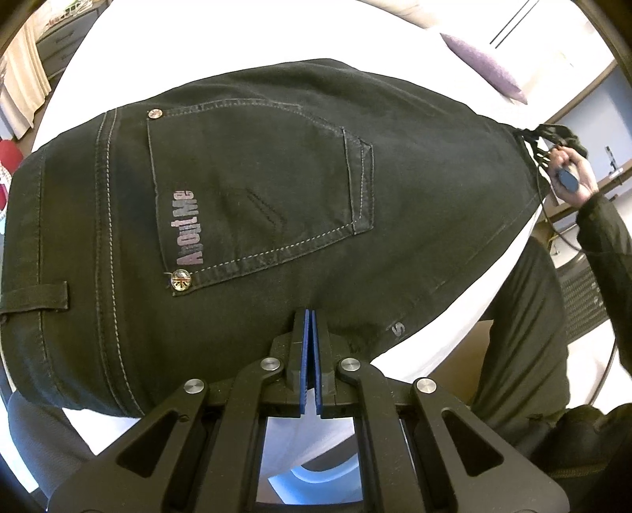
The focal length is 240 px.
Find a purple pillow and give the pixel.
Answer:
[486,67]

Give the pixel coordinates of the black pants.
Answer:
[276,205]

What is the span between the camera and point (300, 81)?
7.05 inches

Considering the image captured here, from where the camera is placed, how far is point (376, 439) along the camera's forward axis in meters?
0.044

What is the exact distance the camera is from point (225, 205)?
4.92 inches

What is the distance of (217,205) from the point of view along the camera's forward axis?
0.124 meters

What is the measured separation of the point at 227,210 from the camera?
125mm

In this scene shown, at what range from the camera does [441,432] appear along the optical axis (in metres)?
0.044

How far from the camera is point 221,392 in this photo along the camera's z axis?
0.210ft

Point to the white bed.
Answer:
(454, 312)

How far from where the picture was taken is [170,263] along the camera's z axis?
114mm
